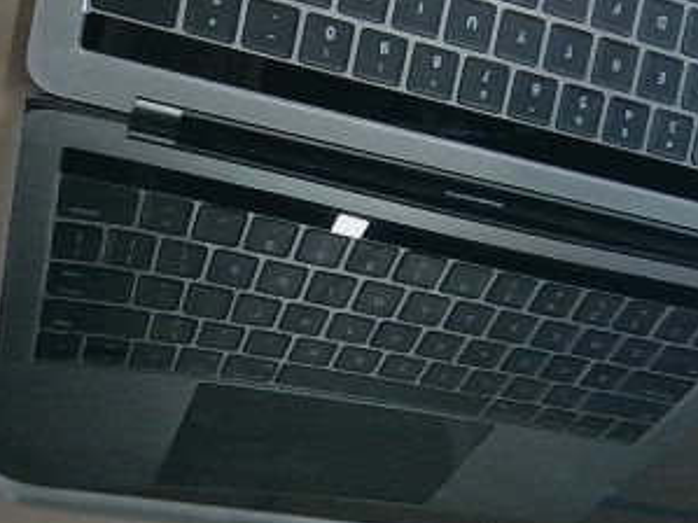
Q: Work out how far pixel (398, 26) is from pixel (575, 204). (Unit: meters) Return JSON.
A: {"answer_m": 0.089}
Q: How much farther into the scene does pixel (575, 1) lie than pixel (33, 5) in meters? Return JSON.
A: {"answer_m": 0.053}
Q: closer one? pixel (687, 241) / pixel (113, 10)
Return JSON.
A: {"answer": "pixel (113, 10)"}
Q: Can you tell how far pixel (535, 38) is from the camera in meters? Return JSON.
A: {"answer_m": 0.377}
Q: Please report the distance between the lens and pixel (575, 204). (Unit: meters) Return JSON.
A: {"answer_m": 0.387}
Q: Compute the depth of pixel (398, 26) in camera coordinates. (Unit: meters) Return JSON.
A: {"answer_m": 0.362}
